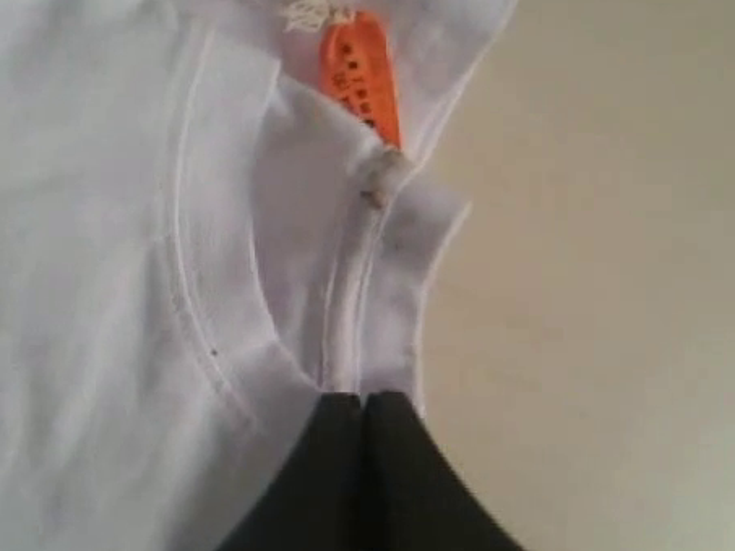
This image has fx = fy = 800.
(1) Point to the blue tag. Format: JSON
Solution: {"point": null}
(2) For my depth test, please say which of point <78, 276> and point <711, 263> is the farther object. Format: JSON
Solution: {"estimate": "point <711, 263>"}
